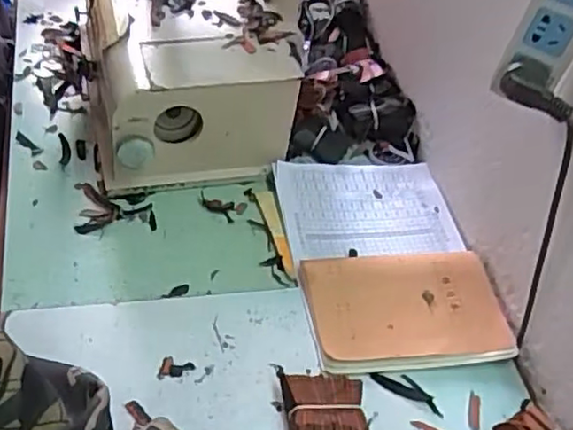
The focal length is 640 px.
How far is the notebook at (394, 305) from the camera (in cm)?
70.4
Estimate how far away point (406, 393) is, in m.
0.652
